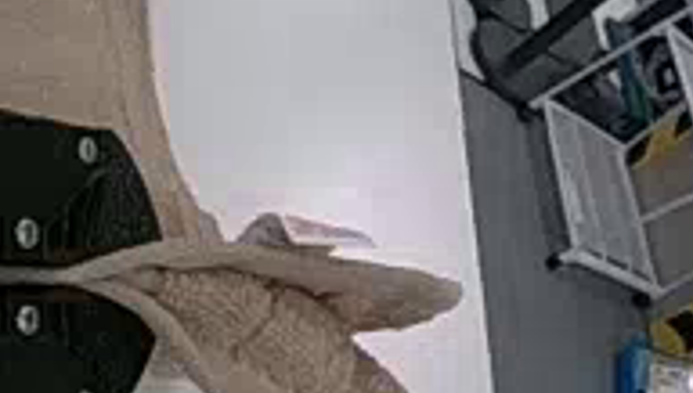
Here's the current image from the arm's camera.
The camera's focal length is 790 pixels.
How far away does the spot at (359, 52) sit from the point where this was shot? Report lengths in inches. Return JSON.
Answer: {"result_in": 20.7}
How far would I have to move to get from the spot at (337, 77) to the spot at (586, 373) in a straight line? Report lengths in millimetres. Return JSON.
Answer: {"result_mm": 1679}
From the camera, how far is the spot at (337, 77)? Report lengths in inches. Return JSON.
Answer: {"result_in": 19.7}
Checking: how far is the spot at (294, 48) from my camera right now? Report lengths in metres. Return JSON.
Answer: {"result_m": 0.491}
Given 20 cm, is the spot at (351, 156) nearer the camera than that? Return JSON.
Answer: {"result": false}
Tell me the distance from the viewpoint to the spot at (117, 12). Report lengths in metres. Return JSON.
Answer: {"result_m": 0.400}
